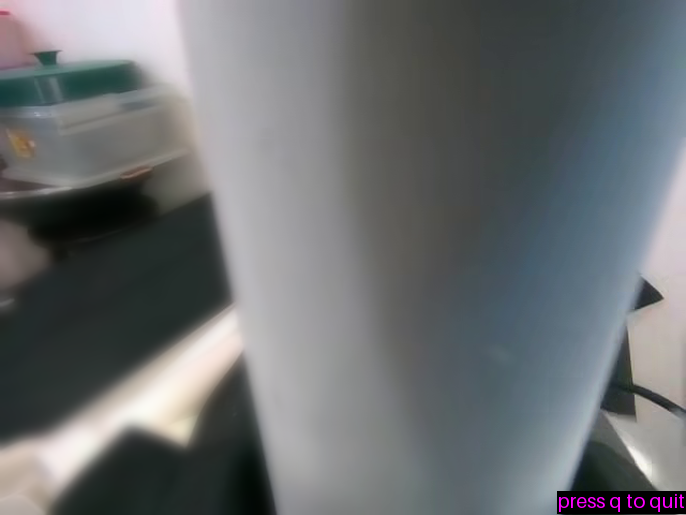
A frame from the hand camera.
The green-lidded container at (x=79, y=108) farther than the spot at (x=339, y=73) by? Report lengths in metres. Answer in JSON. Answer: {"answer_m": 0.662}
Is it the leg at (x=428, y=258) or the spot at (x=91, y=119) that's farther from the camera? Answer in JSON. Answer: {"answer": "spot at (x=91, y=119)"}
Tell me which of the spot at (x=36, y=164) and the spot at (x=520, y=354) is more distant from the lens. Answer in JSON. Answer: {"answer": "spot at (x=36, y=164)"}
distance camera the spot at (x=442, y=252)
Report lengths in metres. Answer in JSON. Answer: {"answer_m": 0.047}
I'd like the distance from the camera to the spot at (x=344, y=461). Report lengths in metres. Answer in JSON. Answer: {"answer_m": 0.062}
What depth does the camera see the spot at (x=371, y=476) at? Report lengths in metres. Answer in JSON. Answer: {"answer_m": 0.061}
